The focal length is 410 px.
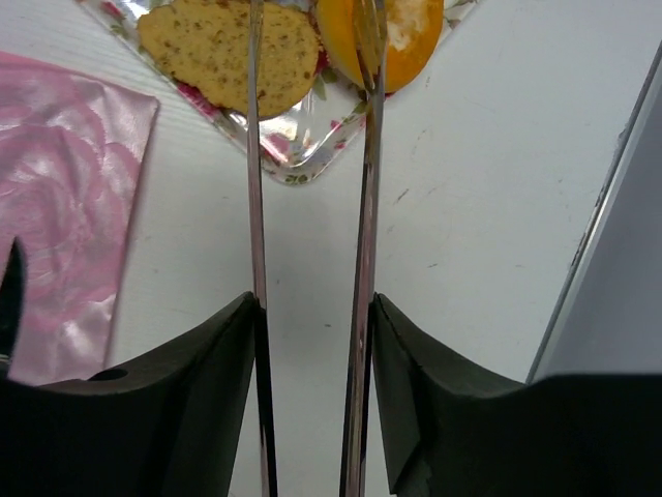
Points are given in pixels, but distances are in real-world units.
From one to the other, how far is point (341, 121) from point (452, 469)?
0.797 feet

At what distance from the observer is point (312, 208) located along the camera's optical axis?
284 millimetres

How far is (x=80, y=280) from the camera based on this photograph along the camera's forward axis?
258mm

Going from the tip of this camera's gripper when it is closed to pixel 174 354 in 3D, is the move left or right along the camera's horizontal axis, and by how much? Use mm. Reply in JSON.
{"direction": "left", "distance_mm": 28}

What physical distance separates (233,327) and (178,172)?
0.180 metres

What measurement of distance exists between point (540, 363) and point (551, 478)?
0.387 metres

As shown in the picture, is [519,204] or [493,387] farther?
[519,204]

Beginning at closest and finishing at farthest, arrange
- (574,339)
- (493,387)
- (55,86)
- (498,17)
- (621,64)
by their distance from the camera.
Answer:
(493,387) → (55,86) → (498,17) → (621,64) → (574,339)

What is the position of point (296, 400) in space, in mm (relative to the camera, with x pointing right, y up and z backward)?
(-28, -115, -319)

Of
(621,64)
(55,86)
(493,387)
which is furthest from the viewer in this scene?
(621,64)

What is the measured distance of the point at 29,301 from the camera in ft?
0.840

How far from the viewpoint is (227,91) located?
9.27 inches

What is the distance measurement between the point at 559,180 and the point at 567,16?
11.7cm

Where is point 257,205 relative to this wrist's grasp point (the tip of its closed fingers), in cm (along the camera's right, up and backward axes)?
(-4.4, 5.0, -12.6)

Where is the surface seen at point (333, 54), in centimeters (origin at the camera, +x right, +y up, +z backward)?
(0.1, 11.5, -23.2)

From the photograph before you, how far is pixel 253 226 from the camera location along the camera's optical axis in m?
0.278

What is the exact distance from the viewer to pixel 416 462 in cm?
7.3

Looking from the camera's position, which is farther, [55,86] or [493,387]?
[55,86]

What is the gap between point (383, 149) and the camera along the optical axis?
0.283 m

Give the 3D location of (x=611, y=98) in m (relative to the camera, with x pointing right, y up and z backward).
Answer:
(0.218, 0.121, -0.311)

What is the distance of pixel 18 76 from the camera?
221mm

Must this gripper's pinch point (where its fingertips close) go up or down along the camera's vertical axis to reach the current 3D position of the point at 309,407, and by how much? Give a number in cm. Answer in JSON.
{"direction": "down", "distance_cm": 10.5}

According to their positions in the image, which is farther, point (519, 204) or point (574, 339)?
point (574, 339)

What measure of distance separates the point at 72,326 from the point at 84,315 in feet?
0.036

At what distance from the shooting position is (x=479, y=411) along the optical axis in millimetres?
45

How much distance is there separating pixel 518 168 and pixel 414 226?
0.094 meters

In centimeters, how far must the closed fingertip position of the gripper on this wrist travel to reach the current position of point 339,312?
16.1
